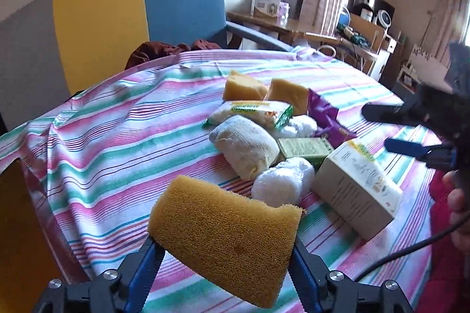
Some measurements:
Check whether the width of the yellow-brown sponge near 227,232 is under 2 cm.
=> No
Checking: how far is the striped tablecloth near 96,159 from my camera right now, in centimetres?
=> 22.0
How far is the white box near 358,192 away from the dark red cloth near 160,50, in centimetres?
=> 60.5
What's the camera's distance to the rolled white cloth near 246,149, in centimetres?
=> 20.2
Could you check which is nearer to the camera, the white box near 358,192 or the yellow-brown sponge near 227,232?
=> yellow-brown sponge
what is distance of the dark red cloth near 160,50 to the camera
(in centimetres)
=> 50.2
